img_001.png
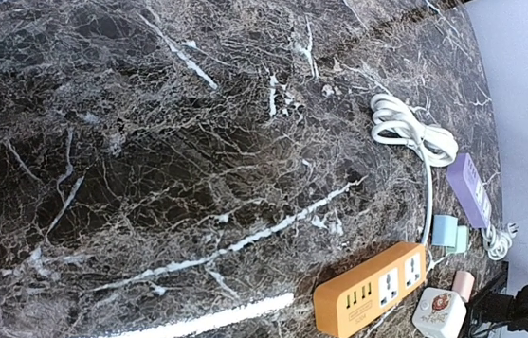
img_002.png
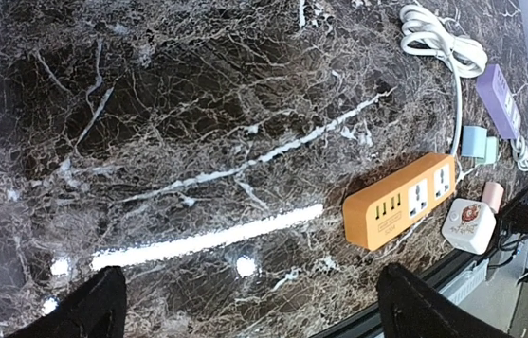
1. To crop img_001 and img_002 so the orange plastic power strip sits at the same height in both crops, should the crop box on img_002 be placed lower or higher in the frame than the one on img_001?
higher
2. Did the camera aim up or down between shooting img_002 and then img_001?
up
